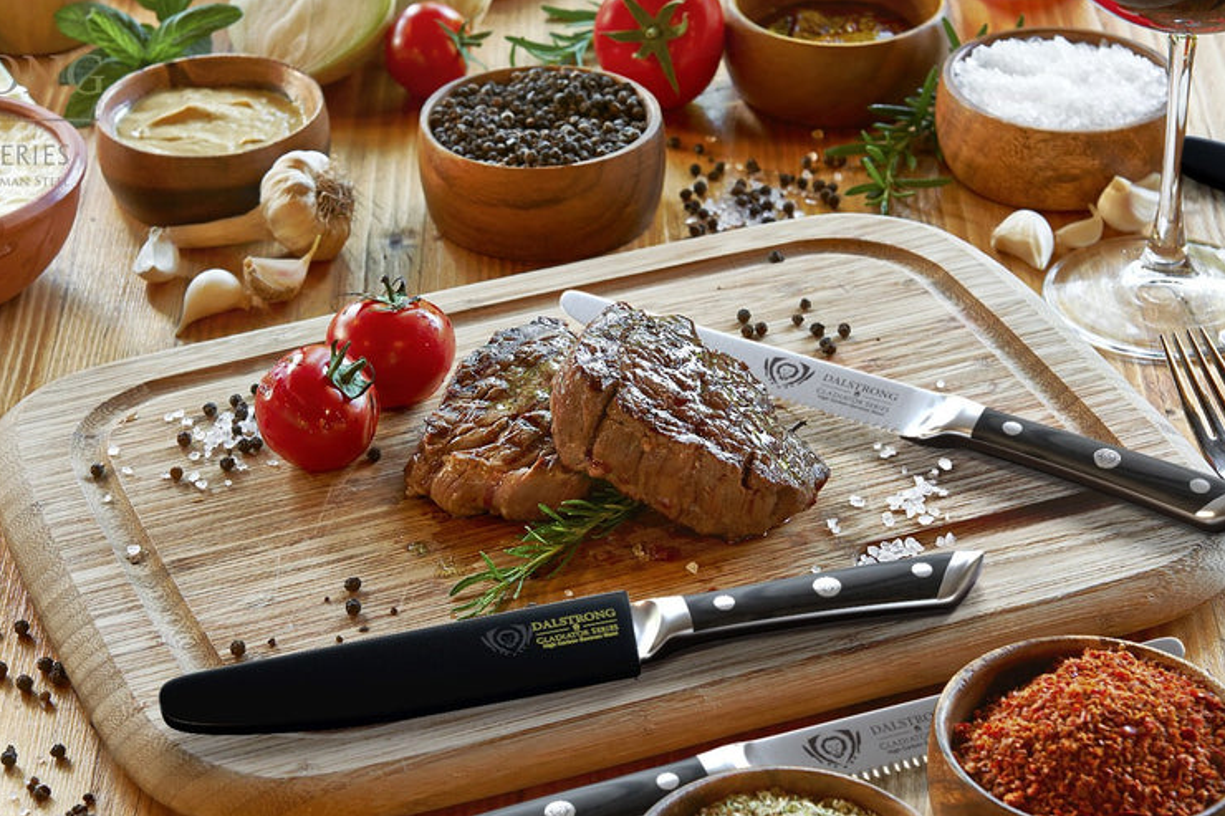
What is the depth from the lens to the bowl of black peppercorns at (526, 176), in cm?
227.9
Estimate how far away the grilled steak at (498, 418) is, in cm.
181.2
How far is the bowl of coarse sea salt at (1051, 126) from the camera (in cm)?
234.4
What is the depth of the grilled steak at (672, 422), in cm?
172.3
